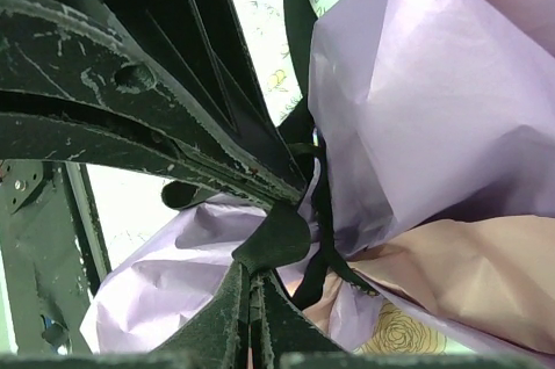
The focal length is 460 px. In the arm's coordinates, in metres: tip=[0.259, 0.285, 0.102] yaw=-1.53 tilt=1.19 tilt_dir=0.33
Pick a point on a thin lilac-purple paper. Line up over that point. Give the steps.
Thin lilac-purple paper: pixel (452, 115)
Going straight down, the gripper lands at: (308, 279)
Gap right in the picture ≈ 0.071 m
Gap up in the picture ≈ 0.025 m
Picture right, in the arm's axes = (cos(yaw), sin(yaw)) = (cos(-1.53), sin(-1.53)) = (0.041, -0.999)
Picture up, in the arm's axes = (-sin(yaw), cos(yaw)) = (0.999, 0.041)
Move = gap right × picture right + gap up × picture up = 0.071 × (0.041, -0.999) + 0.025 × (0.999, 0.041) = (0.028, -0.070) m
New position = tip + move = (0.259, 0.285) + (0.028, -0.070) = (0.287, 0.215) m
Distance to move = √(0.028² + (-0.070)²) = 0.075 m
Lined up to begin with (within 0.02 m)? 0.075 ≥ 0.02, so no
